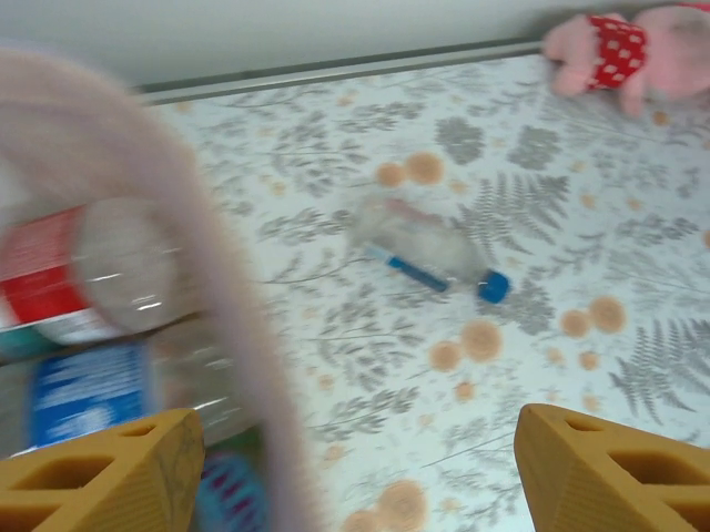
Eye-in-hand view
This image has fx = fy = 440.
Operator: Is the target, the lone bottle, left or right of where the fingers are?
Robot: Right.
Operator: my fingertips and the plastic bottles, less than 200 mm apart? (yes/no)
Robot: Yes.
